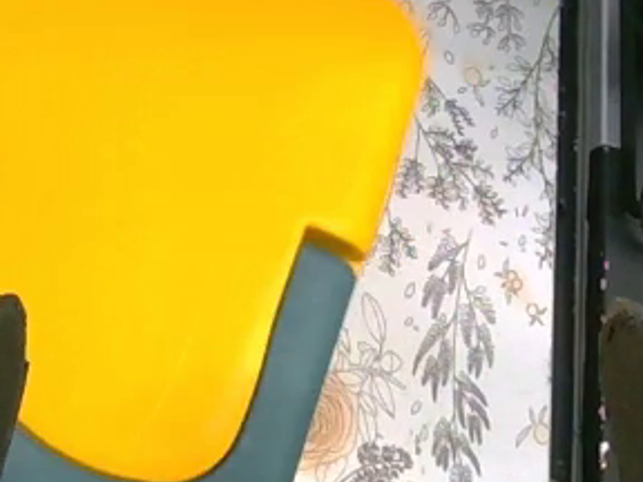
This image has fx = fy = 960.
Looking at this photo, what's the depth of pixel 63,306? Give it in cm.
19
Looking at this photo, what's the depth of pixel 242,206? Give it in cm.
21
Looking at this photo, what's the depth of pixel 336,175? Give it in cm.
22
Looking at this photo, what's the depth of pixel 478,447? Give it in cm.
39
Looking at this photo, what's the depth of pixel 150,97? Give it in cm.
21
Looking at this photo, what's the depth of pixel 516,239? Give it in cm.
42
